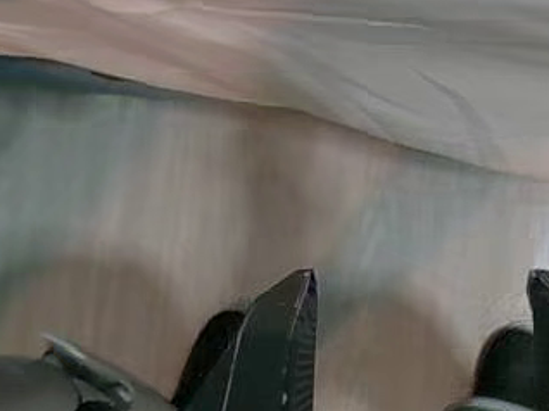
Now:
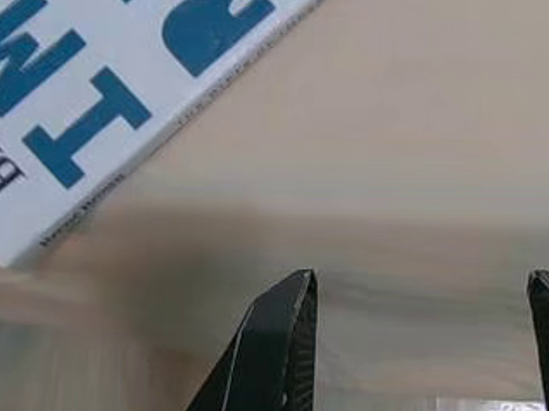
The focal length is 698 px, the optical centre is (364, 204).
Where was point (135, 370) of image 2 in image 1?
[258, 166]
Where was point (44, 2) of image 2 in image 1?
out of view
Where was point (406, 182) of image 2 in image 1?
out of view
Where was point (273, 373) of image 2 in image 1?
on the gripper
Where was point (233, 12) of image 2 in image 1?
out of view
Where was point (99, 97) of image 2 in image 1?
out of view
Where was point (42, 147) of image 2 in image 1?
out of view
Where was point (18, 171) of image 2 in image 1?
out of view
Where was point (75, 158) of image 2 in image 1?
out of view
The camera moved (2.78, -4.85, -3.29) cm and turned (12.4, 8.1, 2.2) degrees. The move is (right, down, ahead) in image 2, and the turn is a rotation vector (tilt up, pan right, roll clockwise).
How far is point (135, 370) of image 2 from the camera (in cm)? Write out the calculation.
Same point in image 1: (258, 166)
Lens distortion: small
Corrected for the turn = (258, 166) rotated by (-12.4, -8.1, -2.2) degrees = (153, 326)
Shift in y = 326 − 370 = -44 px
Pixels from centre = 326 − 204 = 122 px
Depth = (focal length × move down − pixels from centre × move ahead) / shift = (698 × (-4.85) − 122 × (-3.29)) / (-44) = (-3385.3 − (-401.38)) / (-44) = -2983.92 / (-44) = 67.8 cm
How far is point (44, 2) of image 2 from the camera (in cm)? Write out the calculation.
Same point in image 1: out of view, so can't triangulate
Estimated depth ≈ 25.4 cm
